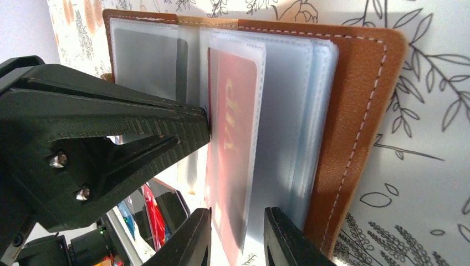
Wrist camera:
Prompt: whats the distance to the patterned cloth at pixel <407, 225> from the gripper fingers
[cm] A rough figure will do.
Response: 6

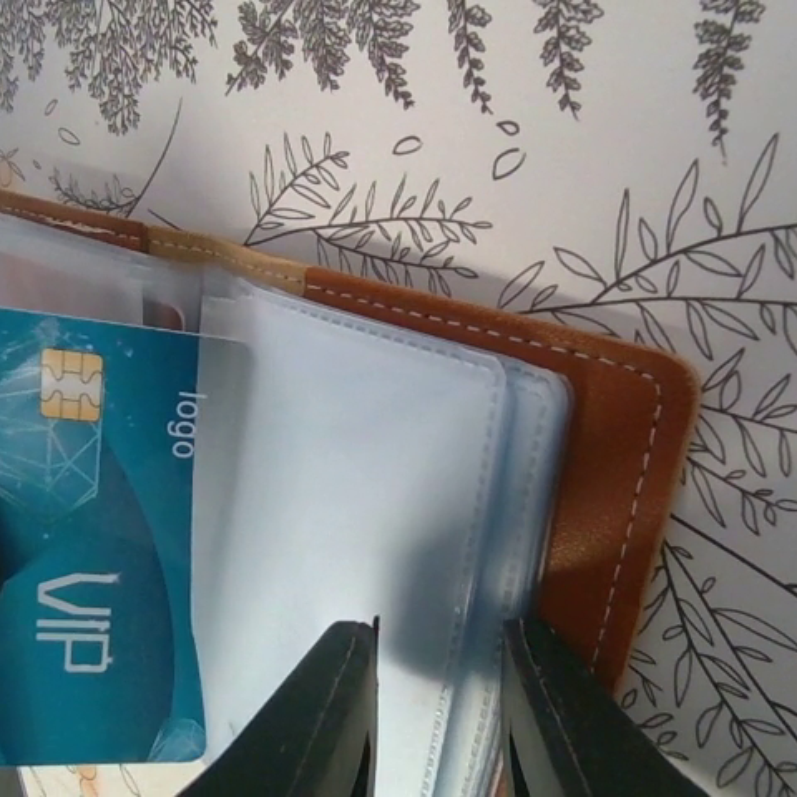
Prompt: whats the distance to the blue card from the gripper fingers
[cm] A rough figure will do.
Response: 7

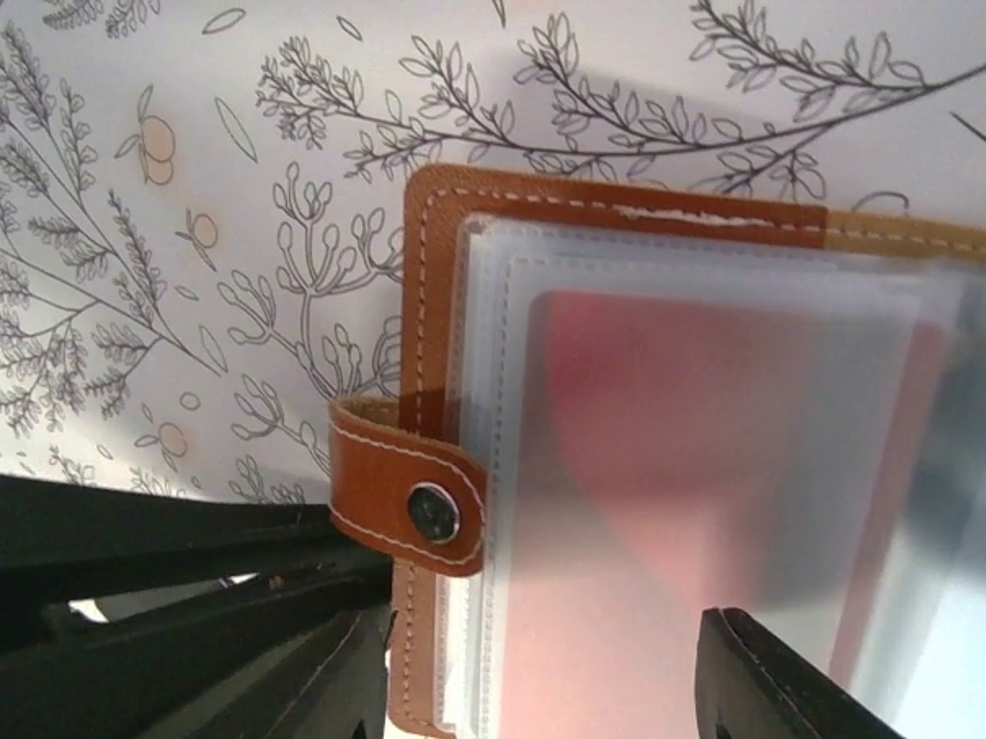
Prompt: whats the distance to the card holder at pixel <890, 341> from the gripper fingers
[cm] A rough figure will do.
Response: 6

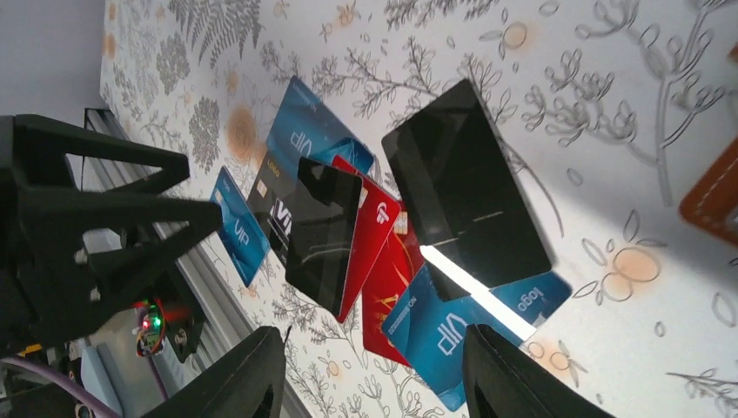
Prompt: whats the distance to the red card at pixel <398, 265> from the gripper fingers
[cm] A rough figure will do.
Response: 9

